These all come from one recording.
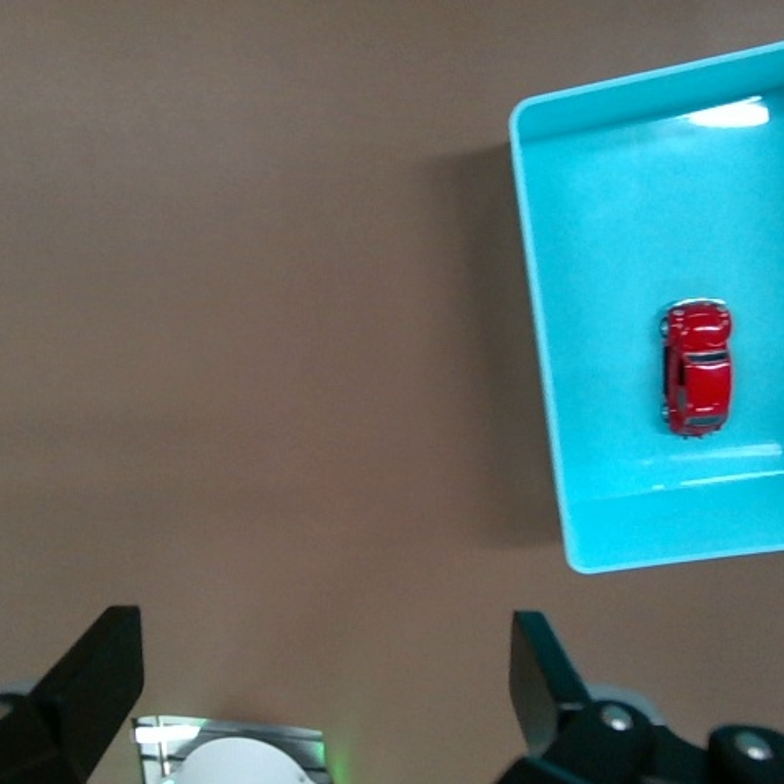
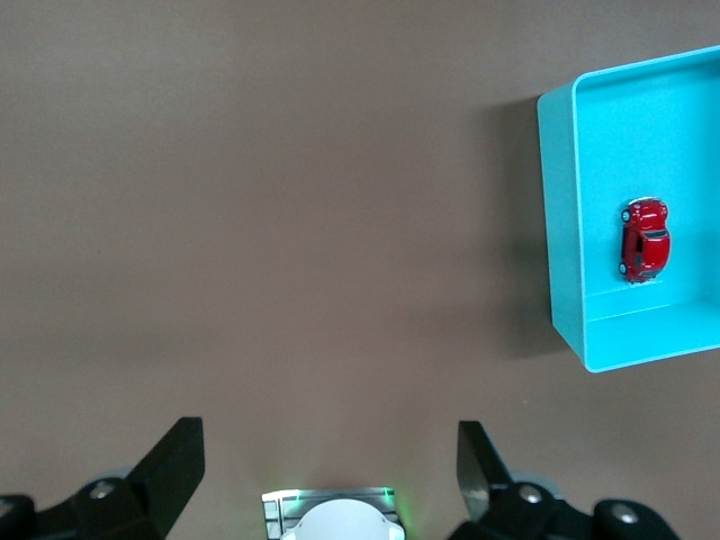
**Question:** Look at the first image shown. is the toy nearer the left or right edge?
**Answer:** right

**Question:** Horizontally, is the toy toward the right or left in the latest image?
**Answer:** right

